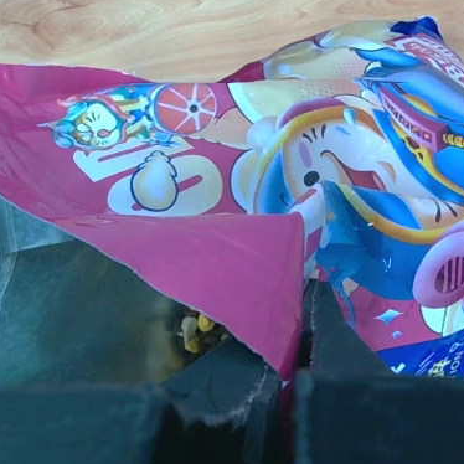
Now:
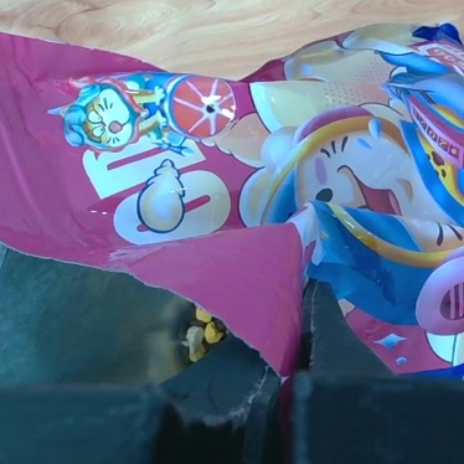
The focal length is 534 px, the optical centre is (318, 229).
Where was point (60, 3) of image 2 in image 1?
[37, 0]
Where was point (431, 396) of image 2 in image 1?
on the gripper
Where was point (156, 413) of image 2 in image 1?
on the gripper
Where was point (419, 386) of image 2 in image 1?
on the gripper
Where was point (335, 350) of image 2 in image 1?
on the gripper
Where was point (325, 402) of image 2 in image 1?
on the gripper
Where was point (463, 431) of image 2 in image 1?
on the gripper
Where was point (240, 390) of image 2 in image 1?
on the gripper
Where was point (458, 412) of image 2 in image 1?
on the gripper
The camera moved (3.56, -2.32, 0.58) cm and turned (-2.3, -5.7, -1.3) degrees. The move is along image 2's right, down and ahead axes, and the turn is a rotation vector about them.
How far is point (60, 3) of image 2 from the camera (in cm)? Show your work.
Same point in image 1: (37, 0)
Lens distortion: small
With the camera's turn undone = (37, 0) rotated by (2.3, 5.7, 1.3) degrees = (103, -20)
Disparity in x = 103 - 60 = 43 px
Pixels from centre = 103 - 318 = -215 px
Depth = (focal length · move right - pixels from centre · move ahead) / disparity = (534 · 3.56 - (-215) · 0.58) / 43 = (1901.04 - (-124.7)) / 43 = 2025.74 / 43 = 47.1 cm
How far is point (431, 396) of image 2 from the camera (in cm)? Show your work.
Same point in image 1: it moves with the camera, so can't triangulate
Depth ≈ 3.4 cm
